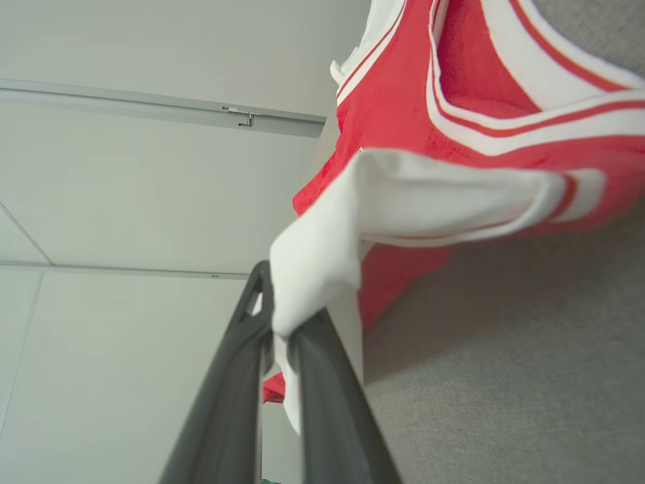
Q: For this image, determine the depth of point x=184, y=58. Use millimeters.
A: Approx. 602 millimeters.
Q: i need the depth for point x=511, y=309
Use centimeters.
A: Approx. 17.0 centimeters.
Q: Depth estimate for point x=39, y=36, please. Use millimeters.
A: Approx. 495 millimeters.
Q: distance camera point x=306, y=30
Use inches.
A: Approx. 24.8 inches.
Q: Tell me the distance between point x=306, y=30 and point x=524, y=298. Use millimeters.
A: Approx. 627 millimeters.
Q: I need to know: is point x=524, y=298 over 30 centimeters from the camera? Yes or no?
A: No.
